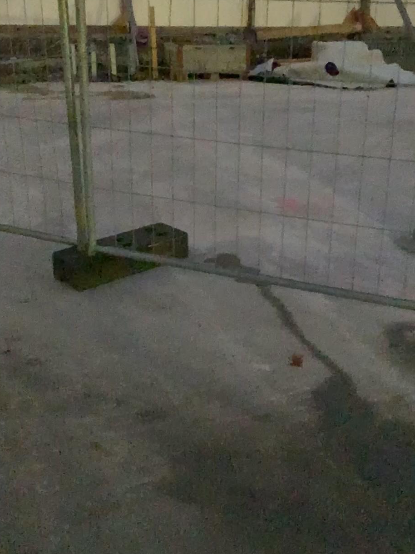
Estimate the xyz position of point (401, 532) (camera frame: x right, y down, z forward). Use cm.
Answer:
(53, 69, 200)

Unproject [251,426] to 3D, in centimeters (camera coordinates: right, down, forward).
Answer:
(15, 50, 245)

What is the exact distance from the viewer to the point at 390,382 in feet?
8.85

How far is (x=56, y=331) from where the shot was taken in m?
3.06

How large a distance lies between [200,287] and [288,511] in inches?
60.6

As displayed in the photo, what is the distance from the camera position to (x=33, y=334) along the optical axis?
3030 millimetres

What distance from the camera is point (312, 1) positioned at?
2.67 meters

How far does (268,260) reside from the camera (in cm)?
336

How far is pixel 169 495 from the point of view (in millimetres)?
2152

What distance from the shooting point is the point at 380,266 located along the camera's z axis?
349 centimetres

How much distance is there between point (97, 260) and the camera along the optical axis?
11.8ft

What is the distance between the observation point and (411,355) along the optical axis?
2882mm

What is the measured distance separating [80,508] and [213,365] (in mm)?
869

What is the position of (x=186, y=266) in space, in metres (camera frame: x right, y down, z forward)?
(-0.11, -0.05, 3.64)

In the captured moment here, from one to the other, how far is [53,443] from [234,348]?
86cm
